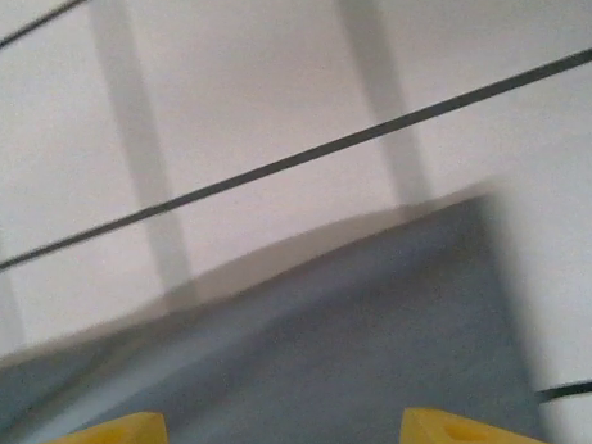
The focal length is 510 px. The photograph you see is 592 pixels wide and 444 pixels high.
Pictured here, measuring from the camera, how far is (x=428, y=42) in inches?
6.96

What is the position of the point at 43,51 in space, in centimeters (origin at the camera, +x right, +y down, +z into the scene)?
(-11.5, -7.7, 22.8)

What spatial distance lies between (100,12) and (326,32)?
4.02 inches

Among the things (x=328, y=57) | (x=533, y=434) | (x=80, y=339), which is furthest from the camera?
(x=80, y=339)

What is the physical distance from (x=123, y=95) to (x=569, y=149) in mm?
169

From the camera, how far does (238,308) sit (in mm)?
197

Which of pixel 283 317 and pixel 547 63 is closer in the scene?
pixel 547 63

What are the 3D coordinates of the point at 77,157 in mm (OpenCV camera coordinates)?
(-97, -29, 221)

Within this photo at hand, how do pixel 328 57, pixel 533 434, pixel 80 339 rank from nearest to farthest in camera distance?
pixel 533 434 < pixel 328 57 < pixel 80 339

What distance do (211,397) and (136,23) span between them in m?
0.16

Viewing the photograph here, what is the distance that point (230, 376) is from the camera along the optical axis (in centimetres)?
19.8

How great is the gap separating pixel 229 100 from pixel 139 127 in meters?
0.04

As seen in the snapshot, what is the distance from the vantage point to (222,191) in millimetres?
199

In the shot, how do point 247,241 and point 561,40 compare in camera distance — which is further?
point 247,241

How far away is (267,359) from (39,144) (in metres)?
0.14

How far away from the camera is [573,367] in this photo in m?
0.16

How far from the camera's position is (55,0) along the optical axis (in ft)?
0.74

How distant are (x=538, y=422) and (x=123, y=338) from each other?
162 millimetres

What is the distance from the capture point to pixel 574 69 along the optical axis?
16.3cm

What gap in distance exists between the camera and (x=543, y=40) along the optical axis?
166mm

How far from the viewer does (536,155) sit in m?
0.17

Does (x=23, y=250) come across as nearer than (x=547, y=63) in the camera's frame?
No

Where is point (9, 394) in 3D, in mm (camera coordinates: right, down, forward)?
(-137, 83, 231)
